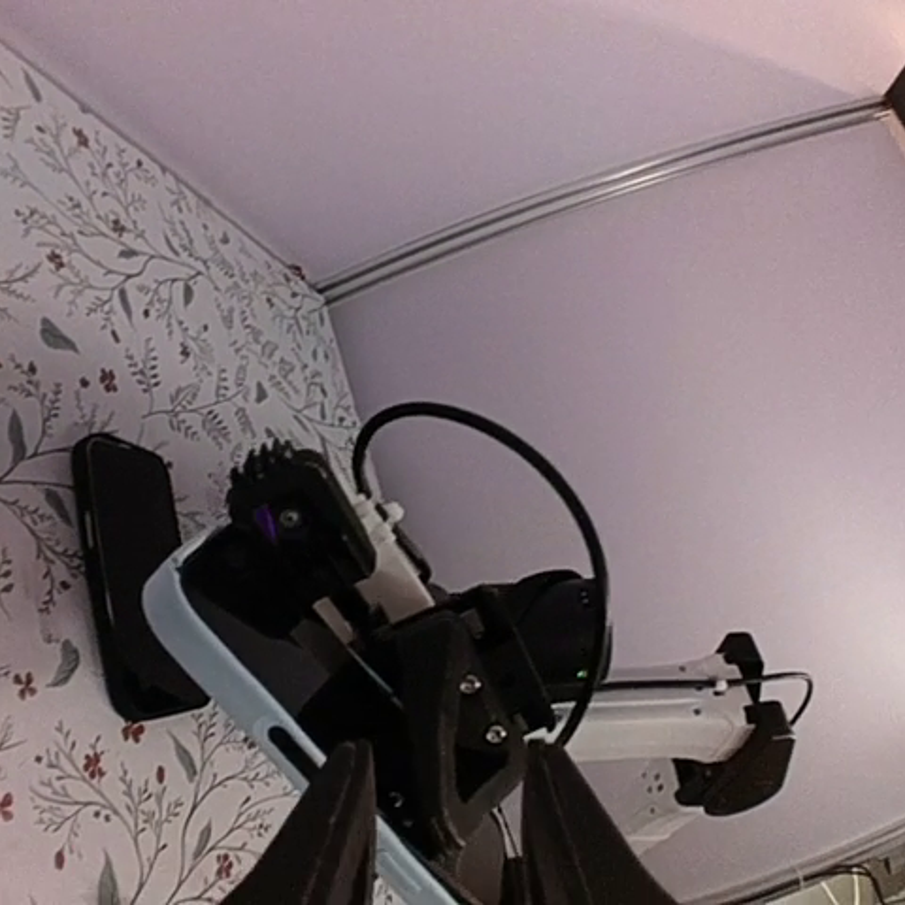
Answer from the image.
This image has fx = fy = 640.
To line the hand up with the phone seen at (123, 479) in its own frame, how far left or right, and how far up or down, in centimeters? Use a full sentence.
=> The alignment correction needed for the phone seen at (123, 479) in the gripper frame is 17.5 centimeters left and 6.7 centimeters down.
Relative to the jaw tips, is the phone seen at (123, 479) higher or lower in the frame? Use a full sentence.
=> In the frame, the phone seen at (123, 479) appears higher than the jaw tips.
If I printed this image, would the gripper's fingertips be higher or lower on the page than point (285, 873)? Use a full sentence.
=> In the image, the gripper's fingertips appear higher than point (285, 873).
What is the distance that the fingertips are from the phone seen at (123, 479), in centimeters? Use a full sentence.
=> The distance from the fingertips to the phone seen at (123, 479) is 28.5 centimeters.
